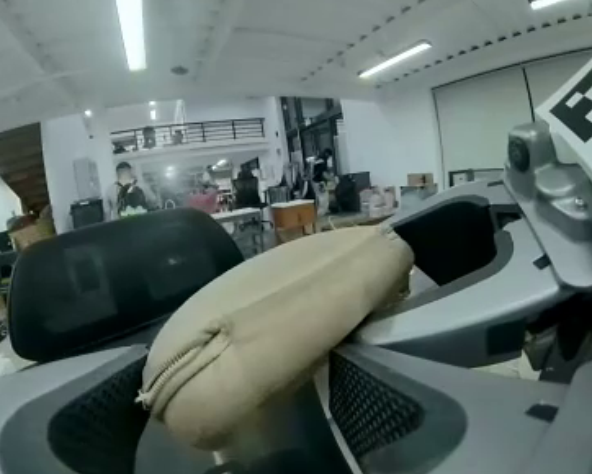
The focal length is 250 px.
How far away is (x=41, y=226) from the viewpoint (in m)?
2.325

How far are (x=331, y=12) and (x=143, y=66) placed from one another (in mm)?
2100

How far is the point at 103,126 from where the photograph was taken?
101.11 inches

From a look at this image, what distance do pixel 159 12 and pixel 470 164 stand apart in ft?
16.308

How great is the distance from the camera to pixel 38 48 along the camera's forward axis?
3.815ft

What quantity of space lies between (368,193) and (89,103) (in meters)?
5.362

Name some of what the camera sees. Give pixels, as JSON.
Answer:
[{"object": "case", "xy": [275, 329]}]

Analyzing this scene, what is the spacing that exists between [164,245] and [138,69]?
269.9 centimetres

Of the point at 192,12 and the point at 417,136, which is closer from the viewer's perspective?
the point at 192,12

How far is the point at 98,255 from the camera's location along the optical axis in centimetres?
26.4

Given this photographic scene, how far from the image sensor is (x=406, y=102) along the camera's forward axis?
449.3 centimetres

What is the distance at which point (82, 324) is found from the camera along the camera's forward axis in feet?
0.771

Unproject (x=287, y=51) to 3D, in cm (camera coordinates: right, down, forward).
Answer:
(-2.2, -251.7, 288.0)

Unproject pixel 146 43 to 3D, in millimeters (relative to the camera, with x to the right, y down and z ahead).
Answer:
(-1519, -2125, 1893)

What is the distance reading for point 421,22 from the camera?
7.808ft

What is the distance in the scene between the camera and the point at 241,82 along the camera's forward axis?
11.297 ft

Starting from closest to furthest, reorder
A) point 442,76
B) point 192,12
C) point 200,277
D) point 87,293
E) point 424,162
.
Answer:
point 87,293 < point 200,277 < point 192,12 < point 442,76 < point 424,162

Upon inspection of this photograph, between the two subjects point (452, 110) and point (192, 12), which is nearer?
point (192, 12)
